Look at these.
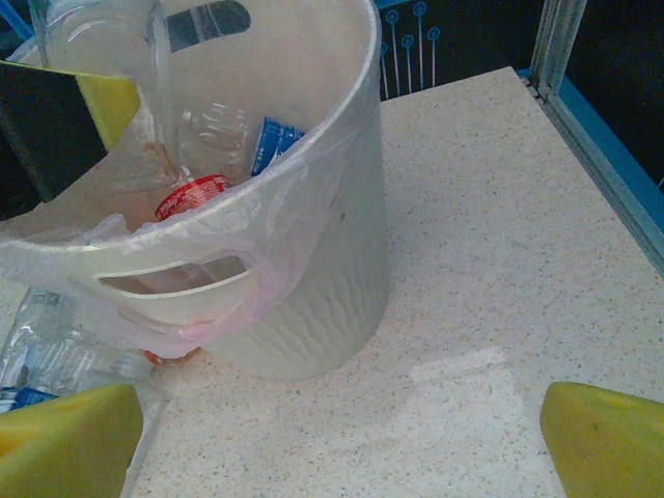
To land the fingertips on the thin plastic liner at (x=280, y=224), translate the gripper 2.7 cm to the left, 0.0 cm up and 10.8 cm forward.
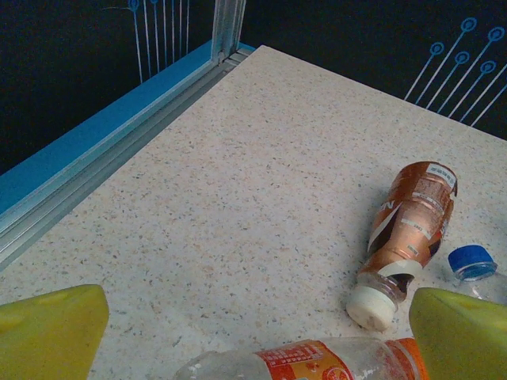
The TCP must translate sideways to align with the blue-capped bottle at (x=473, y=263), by 17.5 cm to the right.
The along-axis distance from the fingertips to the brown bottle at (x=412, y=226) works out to 14.1 cm.
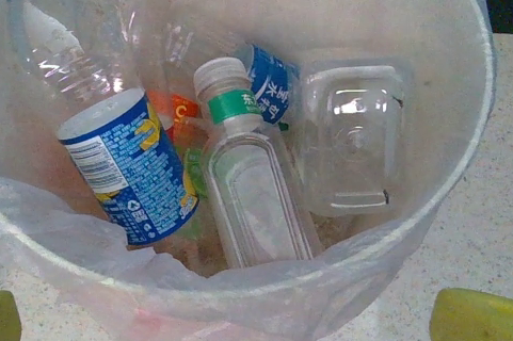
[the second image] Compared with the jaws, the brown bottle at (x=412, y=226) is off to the right.
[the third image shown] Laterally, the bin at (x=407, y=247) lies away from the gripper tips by 7.1 cm to the right.
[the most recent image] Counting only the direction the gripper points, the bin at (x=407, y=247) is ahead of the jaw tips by 5.8 cm.
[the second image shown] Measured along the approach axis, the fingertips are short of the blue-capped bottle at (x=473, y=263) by 12.9 cm.
